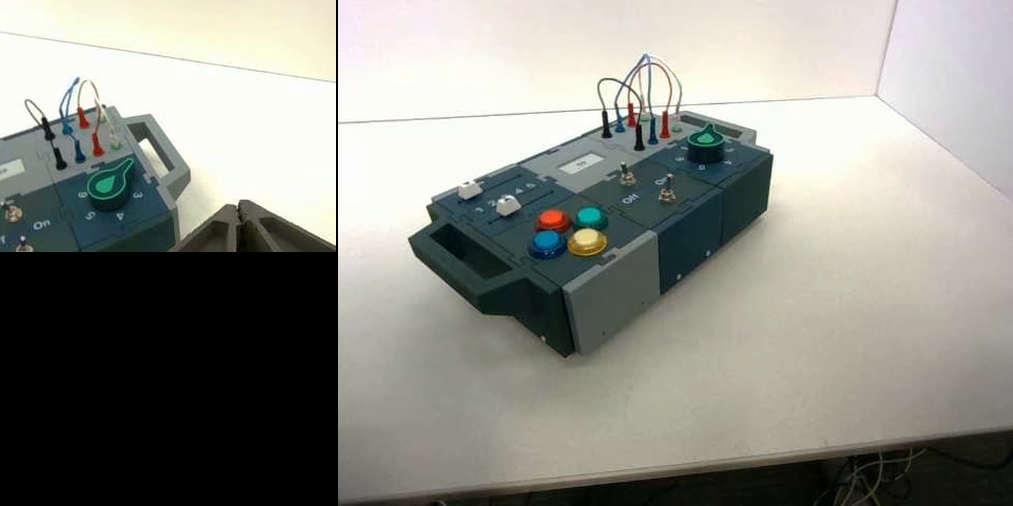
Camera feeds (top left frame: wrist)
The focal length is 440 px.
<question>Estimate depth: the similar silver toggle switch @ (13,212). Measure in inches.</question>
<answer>19.0 in</answer>
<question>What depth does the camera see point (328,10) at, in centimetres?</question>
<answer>67.7 cm</answer>
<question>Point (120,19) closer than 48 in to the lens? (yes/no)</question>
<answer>Yes</answer>
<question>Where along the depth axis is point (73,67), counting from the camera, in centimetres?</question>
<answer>83.9 cm</answer>
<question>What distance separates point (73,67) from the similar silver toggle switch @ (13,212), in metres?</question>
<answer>0.410 m</answer>
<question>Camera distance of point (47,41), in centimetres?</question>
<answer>91.0 cm</answer>
